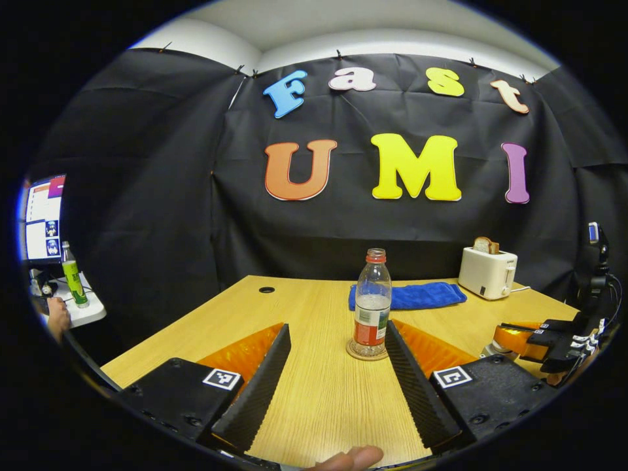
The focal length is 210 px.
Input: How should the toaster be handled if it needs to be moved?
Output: Make sure it is unplugged and cool, then lift it by its sides and keep it level so the bread doesn't fall out.
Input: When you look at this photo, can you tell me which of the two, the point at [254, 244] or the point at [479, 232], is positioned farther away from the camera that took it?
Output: It's the point at [254, 244].
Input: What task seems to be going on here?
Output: The gripper seems to be picking up or setting down a clear plastic bottle.
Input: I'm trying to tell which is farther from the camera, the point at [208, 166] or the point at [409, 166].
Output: The more distant is the point at [208, 166].
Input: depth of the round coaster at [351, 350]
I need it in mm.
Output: 311 millimeters, roughly.
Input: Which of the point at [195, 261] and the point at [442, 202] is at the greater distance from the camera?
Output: The point at [195, 261] sits farther back.
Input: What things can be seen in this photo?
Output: There is a wooden table with a bottle on a coaster, a blue cloth and a white toaster, plus gripper jaws, colourful letters on a black backdrop, a screen and a green bottle off to the side.
